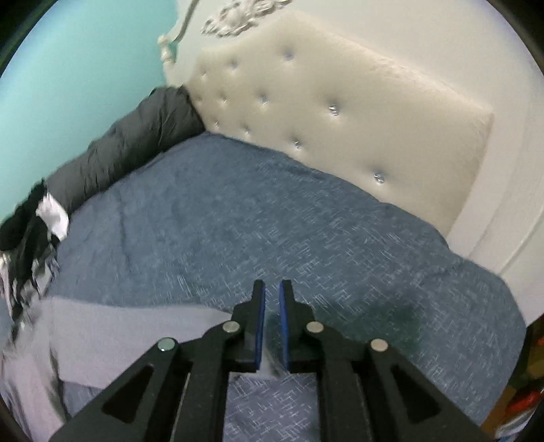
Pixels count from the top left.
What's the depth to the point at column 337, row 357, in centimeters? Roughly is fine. 6 centimeters
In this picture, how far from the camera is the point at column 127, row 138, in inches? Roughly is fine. 21 inches
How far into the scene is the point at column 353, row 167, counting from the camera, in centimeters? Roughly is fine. 33 centimeters
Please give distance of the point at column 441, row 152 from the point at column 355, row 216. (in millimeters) 162 millimeters
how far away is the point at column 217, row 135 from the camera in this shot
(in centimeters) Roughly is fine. 63 centimeters
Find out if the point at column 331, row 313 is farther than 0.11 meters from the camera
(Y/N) Y
